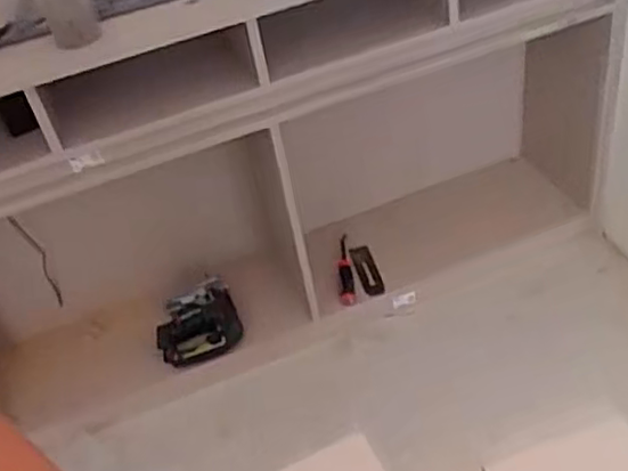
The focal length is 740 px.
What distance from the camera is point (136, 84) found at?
125.3 cm

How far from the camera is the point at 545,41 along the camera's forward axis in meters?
1.67

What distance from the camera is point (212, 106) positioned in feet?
4.34

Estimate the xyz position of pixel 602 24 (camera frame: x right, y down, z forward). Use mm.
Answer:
(650, -476, 1656)

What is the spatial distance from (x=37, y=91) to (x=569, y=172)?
1.30 metres

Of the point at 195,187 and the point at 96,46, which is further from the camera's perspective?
the point at 195,187

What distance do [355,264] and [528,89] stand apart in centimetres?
60.2

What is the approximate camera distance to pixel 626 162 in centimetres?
186.7

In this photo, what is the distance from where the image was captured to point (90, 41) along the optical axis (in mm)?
1199

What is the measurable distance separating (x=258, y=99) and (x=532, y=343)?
95.5cm

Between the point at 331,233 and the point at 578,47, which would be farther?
the point at 331,233

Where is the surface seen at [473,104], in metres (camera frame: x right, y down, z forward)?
(0.353, -0.292, 1.628)

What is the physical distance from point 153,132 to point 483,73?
709 millimetres

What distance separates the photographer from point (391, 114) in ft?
5.14

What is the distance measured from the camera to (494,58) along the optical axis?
5.035 ft

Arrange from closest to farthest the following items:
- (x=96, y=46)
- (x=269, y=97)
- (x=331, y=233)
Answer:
1. (x=96, y=46)
2. (x=269, y=97)
3. (x=331, y=233)

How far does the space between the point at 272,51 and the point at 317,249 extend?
72.7 centimetres

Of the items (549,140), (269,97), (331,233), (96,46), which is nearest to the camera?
(96,46)

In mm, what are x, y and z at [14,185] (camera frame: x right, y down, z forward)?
(-556, -94, 1347)

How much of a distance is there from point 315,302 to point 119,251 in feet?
1.64

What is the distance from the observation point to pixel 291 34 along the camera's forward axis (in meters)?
1.32

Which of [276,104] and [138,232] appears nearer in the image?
[276,104]

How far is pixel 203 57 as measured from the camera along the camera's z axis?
126.4cm
